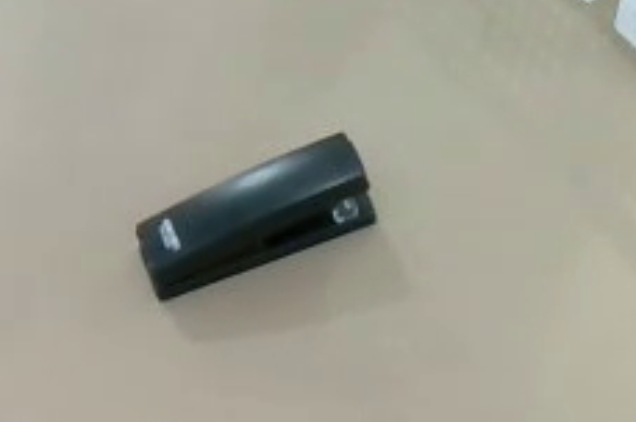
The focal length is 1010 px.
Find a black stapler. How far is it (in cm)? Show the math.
Pixel: (301, 198)
Endpoints: (142, 258), (365, 174)
Span in the image = √((365 - 142)² + (258 - 174)²) = 238 px
Actual span ≈ 11.5 cm
Distance = focal length × actual span / span in the image = 1010 × 11.5 / 238 = 48.8 cm
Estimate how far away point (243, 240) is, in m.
0.478
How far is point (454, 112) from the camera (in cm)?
56.7
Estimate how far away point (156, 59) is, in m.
0.567
